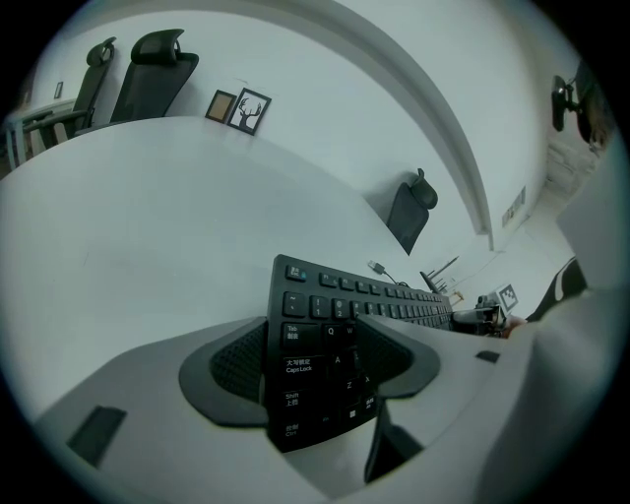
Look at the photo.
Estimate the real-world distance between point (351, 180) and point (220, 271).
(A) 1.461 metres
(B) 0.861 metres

(B)

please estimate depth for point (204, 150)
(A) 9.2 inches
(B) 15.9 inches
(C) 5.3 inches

(A)

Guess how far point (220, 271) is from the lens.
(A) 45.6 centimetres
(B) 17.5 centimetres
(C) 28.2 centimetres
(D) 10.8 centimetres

(D)

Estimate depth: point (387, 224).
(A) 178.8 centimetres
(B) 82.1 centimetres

(B)

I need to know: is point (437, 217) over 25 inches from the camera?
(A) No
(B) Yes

(B)

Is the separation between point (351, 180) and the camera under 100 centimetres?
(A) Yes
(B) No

(A)

